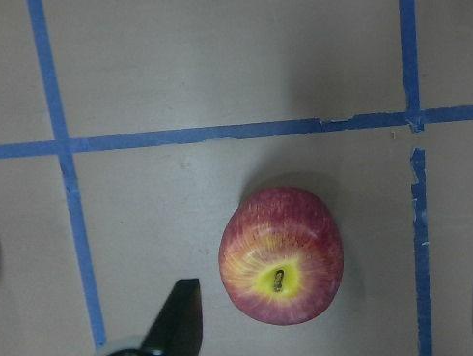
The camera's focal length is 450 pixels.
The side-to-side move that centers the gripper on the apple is 2.4 centimetres left.
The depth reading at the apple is 25.1 centimetres.
